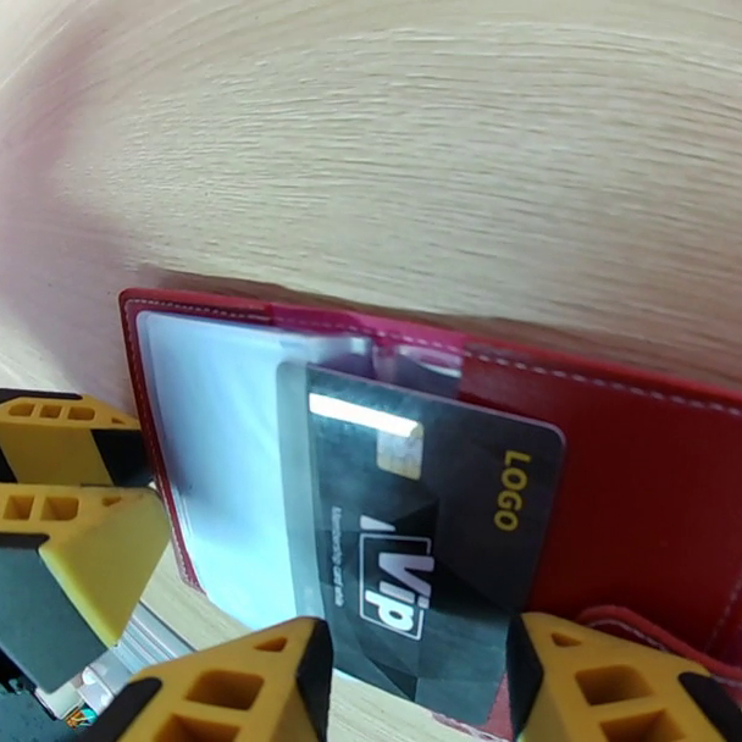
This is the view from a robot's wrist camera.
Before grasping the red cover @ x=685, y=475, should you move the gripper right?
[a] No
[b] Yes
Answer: b
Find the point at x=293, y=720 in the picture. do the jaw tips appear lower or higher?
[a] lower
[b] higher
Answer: b
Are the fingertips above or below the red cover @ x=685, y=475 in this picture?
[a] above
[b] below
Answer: b
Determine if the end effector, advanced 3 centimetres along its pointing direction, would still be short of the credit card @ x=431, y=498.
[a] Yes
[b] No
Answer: b
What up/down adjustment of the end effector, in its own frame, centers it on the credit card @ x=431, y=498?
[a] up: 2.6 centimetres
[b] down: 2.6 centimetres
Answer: a
